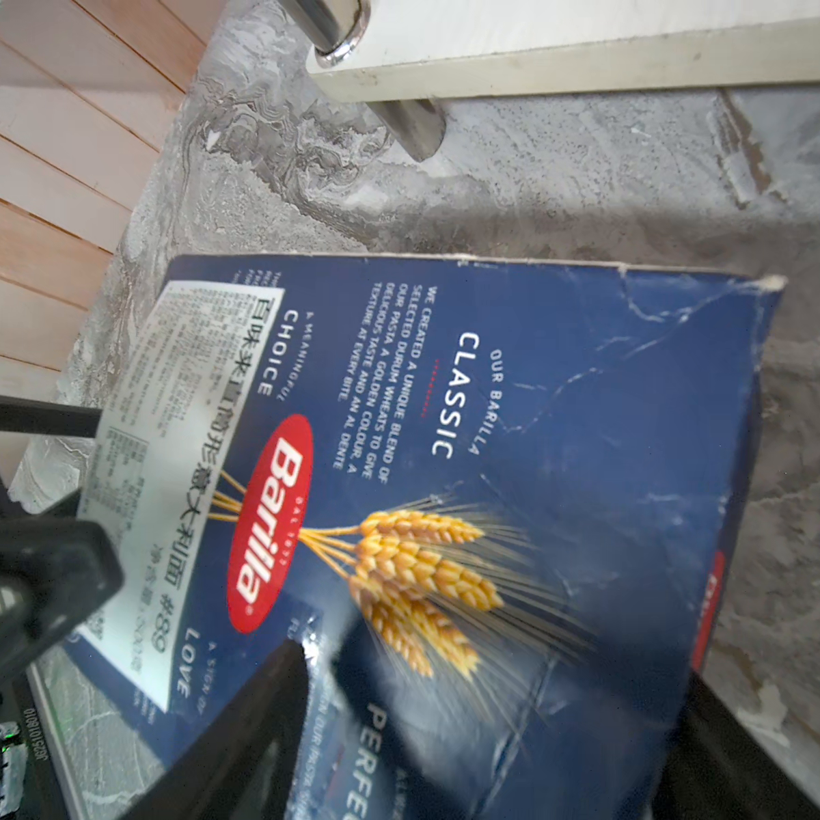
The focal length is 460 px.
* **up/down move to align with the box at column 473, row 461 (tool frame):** up: 1.4 inches
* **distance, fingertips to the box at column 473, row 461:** 1.6 inches
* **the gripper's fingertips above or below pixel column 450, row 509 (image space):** below
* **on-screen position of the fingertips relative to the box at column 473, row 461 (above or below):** below
